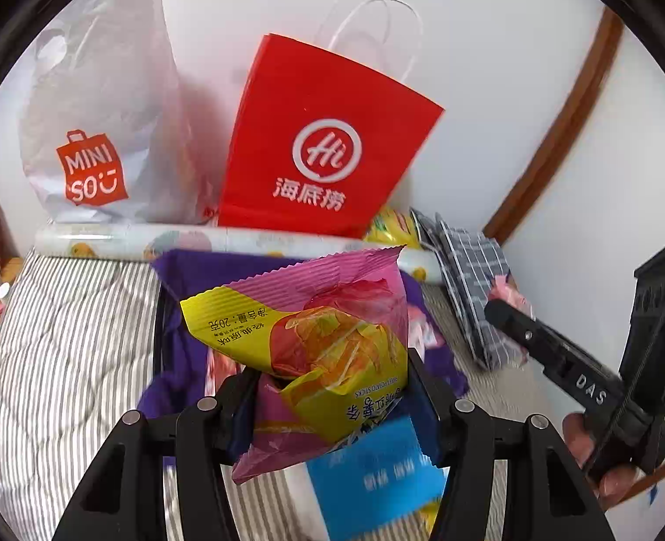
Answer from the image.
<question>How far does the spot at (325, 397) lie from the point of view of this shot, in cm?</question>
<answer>Depth: 8 cm.</answer>
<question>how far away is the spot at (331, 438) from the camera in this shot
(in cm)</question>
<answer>Depth: 8 cm.</answer>
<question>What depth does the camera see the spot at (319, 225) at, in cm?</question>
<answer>The spot at (319, 225) sits about 39 cm away.</answer>
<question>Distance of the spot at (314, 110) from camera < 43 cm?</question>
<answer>yes</answer>
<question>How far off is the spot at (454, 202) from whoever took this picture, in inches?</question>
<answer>I'd say 24 in.</answer>
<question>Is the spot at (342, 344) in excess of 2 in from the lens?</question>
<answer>yes</answer>
